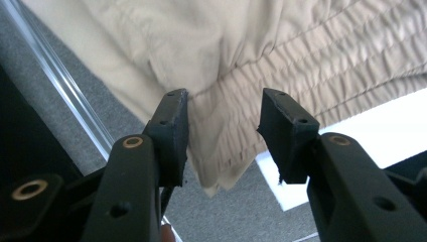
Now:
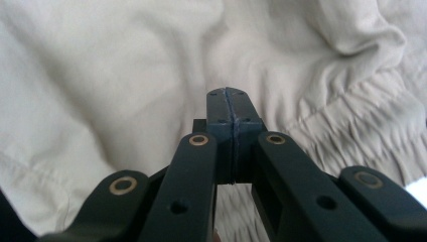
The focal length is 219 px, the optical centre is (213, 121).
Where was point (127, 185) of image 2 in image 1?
on the gripper
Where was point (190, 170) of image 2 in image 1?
on the gripper
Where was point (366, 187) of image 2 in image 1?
on the gripper
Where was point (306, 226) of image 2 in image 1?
on the gripper
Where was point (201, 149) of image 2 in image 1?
on the gripper
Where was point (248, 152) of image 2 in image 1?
on the gripper
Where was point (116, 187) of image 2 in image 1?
on the gripper
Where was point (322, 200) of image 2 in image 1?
on the gripper
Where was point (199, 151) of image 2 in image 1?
on the gripper
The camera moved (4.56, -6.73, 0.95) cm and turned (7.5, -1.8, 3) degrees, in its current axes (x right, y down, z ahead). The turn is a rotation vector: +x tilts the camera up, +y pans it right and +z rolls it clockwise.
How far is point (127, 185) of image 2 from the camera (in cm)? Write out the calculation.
Same point in image 1: it moves with the camera, so can't triangulate
Depth: about 6.2 cm
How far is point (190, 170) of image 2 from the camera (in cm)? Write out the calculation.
Same point in image 1: it moves with the camera, so can't triangulate
Depth: about 6.6 cm
